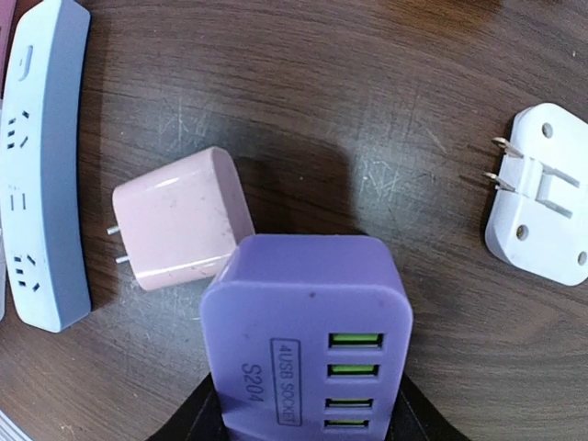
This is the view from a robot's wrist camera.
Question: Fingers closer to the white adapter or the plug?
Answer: plug

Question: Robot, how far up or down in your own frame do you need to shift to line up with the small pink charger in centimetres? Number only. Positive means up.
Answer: 4.8

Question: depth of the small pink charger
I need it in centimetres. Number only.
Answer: 9.6

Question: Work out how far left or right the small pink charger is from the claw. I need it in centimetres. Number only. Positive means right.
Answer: -4.0

